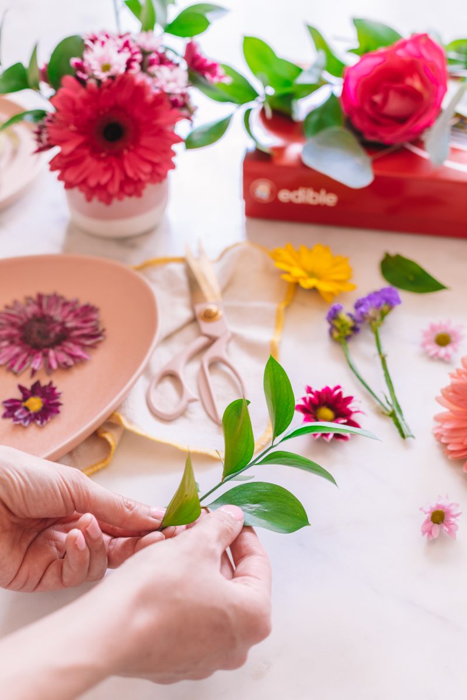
1. Estimate depth: the pink handled scissors.
A. 71.9 cm
B. 48.2 cm
A
2. distance from camera to the red gerbera daisy located at [112, 136]?
A. 41.4 cm
B. 73.2 cm
B
3. In terms of depth, which comes first from the camera: the pink rose or the green leafy stem located at [241, 459]?
A. the pink rose
B. the green leafy stem
B
4. For this image, determine the depth of the pink ceramic pot.
A. 42.7 cm
B. 78.9 cm
C. 269.2 cm
D. 145.7 cm
B
5. From the camera's viewpoint, is the surface at [191, 212] closer in than the flower stem located at [390, 388]?
A. No
B. Yes
A
6. Can you tell if the surface at [115, 447] is more than 100 cm away from the camera?
A. Yes
B. No
B
7. Distance of the surface at [271, 129] from the lens?
A. 81.6 cm
B. 44.9 cm
A
8. What's the distance from my viewpoint to the surface at [441, 275]?
A. 78.5 cm
B. 152.2 cm
A
